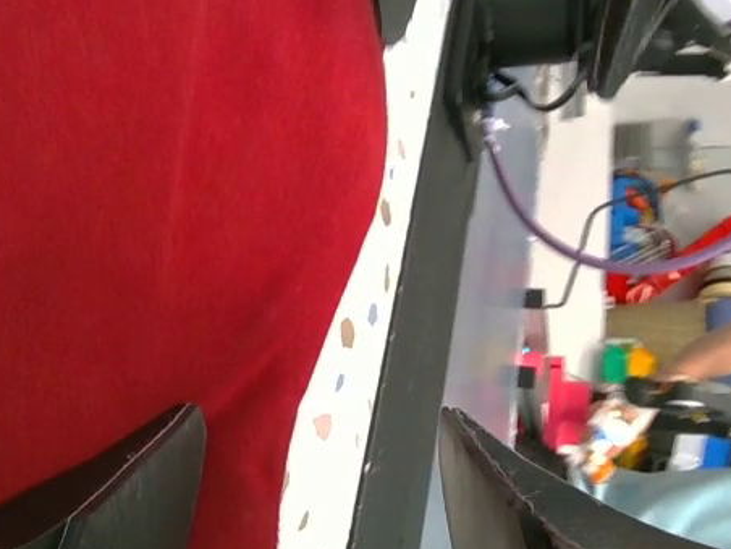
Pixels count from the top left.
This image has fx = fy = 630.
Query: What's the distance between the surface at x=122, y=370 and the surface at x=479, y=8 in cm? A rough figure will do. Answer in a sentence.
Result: The estimated distance from the surface at x=479, y=8 to the surface at x=122, y=370 is 38 cm.
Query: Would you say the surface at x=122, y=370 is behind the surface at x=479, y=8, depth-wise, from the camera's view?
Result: No
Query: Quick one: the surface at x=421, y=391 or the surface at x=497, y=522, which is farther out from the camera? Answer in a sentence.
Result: Comparing the surface at x=421, y=391 and the surface at x=497, y=522, the more distant object is the surface at x=421, y=391.
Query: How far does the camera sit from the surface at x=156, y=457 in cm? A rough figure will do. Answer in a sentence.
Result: Along the camera's viewing axis, the surface at x=156, y=457 is 11 cm out.
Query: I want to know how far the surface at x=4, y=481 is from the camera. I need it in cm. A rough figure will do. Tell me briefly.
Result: The surface at x=4, y=481 is at a depth of 10 cm.
